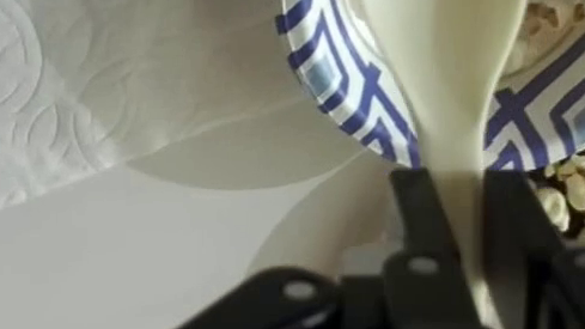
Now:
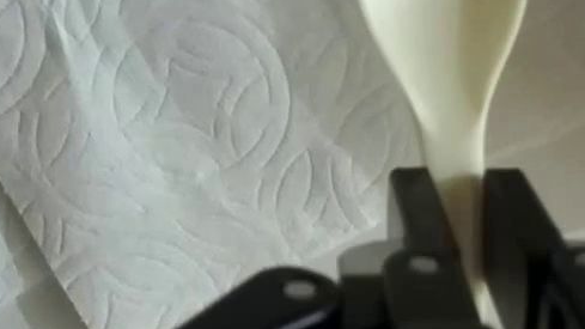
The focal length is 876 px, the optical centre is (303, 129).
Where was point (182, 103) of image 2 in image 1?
out of view
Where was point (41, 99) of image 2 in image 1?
out of view
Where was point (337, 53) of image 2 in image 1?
[83, 29]
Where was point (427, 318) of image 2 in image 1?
on the gripper
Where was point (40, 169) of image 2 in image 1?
out of view
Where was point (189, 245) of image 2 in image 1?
out of view
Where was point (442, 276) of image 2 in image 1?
on the gripper
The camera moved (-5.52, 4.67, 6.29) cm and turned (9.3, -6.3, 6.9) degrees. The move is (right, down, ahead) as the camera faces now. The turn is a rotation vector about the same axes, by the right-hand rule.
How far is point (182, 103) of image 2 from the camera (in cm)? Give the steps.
Match in image 1: out of view, so can't triangulate
Estimated depth ≈ 26.5 cm
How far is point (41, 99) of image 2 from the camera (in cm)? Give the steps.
Match in image 1: out of view, so can't triangulate
Estimated depth ≈ 26.1 cm
